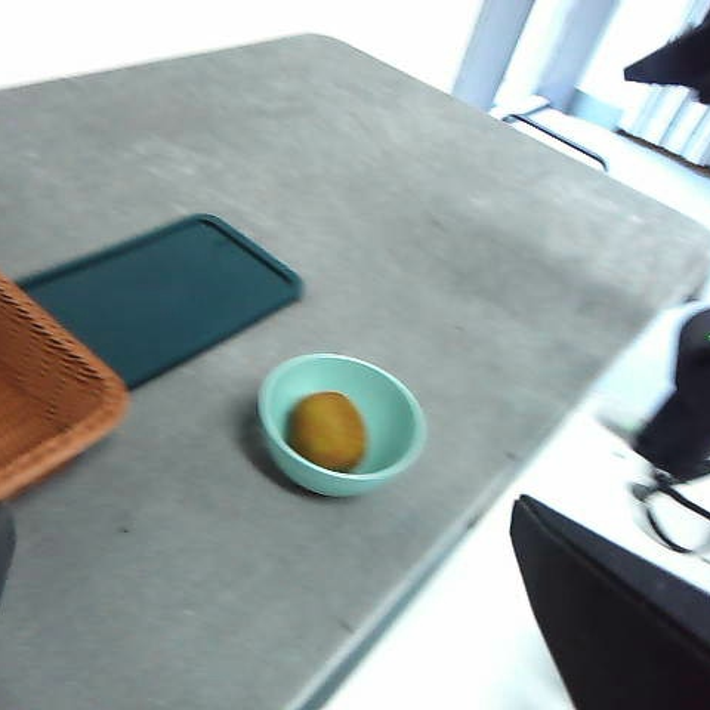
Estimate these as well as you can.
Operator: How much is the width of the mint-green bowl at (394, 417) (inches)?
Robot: approx. 4.7 in
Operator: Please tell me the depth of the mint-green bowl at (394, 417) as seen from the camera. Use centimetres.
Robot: approx. 51.8 cm
